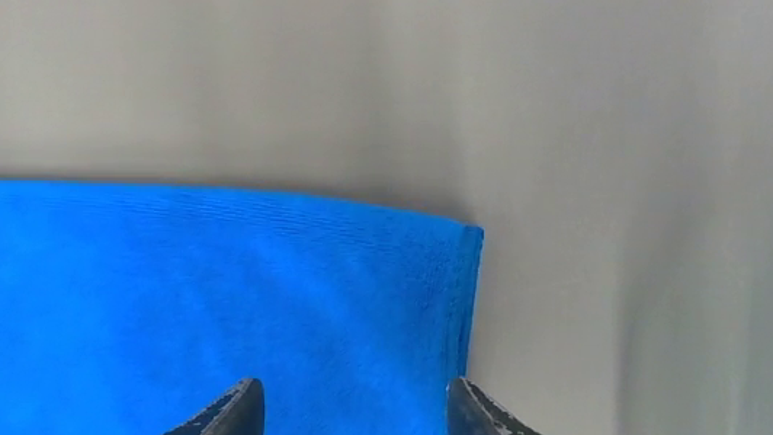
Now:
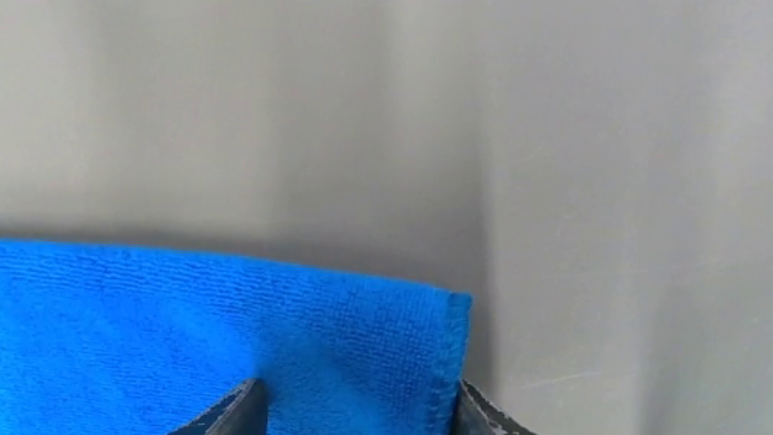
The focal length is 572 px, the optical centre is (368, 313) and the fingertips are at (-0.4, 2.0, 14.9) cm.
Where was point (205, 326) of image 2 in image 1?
[273, 248]
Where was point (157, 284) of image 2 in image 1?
[236, 217]
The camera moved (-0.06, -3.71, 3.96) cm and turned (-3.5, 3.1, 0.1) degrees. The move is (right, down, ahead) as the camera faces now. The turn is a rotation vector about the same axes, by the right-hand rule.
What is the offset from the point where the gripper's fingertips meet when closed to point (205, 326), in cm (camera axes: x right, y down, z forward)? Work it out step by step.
Same point in image 1: (273, 248)
Lens distortion: small
With the camera's turn undone = (273, 248) rotated by (3.5, -3.1, -0.1) degrees = (240, 212)
Disparity in y = 212 - 326 = -114 px
Pixels from centre = 212 - 313 = -101 px
Depth = (focal length * move down - pixels from centre * move ahead) / disparity = (572 * (-3.71) - (-101) * 3.96) / (-114) = (-2122.12 - (-399.96)) / (-114) = -1722.16 / (-114) = 15.1 cm
Right of the camera = (x - centre x) * depth / focal length = (205 - 368) * 15.1 / 572 = -4.3 cm
Down from the camera = (y - centre y) * depth / focal length = (326 - 313) * 15.1 / 572 = 0.3 cm
From the fingertips = (right, down, depth) - fingertips = (-4.3, 0.3, 15.1) - (-0.4, 2.0, 14.9) = (-3.9, -1.7, 0.2) cm
Between the fingers? maybe
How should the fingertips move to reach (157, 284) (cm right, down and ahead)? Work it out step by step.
Same point in image 1: (236, 217)
Lens distortion: small
With the camera's turn undone = (236, 217) rotated by (3.5, -3.1, -0.1) degrees = (201, 179)
Disparity in y = 179 - 284 = -105 px
Pixels from centre = 179 - 313 = -134 px
Depth = (focal length * move down - pixels from centre * move ahead) / disparity = (572 * (-3.71) - (-134) * 3.96) / (-105) = (-2122.12 - (-530.64)) / (-105) = -1591.48 / (-105) = 15.2 cm
Right of the camera = (x - centre x) * depth / focal length = (157 - 368) * 15.2 / 572 = -5.6 cm
Down from the camera = (y - centre y) * depth / focal length = (284 - 313) * 15.2 / 572 = -0.8 cm
From the fingertips = (right, down, depth) - fingertips = (-5.6, -0.8, 15.2) - (-0.4, 2.0, 14.9) = (-5.2, -2.8, 0.3) cm
Between the fingers? no
